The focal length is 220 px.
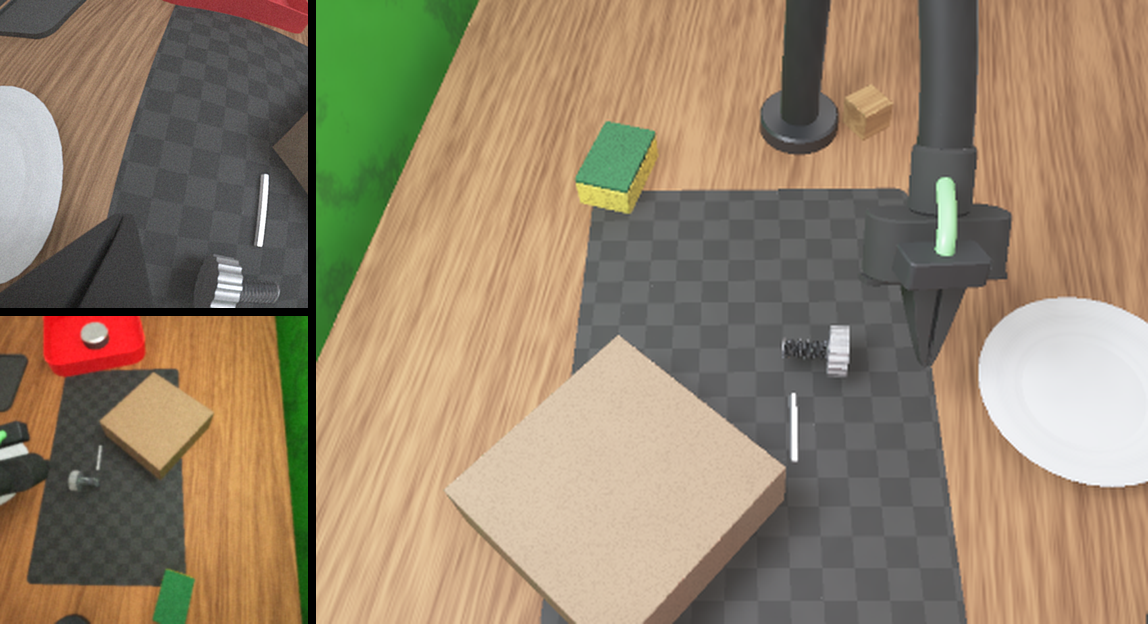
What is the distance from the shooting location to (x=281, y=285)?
0.502 ft

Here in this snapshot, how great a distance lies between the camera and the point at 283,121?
0.214 m

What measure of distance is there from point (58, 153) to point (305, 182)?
23.4 cm

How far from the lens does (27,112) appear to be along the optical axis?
183mm

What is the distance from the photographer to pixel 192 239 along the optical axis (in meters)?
0.167

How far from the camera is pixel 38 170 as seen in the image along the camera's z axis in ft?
0.551

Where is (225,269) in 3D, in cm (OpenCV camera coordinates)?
(4.5, 7.6, 12.3)

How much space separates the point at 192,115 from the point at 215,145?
0.121 feet

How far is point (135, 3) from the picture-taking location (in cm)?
26.9

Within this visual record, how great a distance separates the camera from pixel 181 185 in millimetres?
182

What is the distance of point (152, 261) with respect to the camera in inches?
6.26

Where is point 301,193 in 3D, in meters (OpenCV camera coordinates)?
(0.151, 0.041, 0.186)

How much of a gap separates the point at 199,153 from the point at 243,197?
0.056m

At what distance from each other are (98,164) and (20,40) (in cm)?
21.8

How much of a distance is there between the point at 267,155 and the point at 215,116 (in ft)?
0.220

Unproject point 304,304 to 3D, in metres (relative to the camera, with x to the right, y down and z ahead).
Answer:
(0.147, 0.155, 0.144)

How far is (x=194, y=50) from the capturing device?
9.40 inches
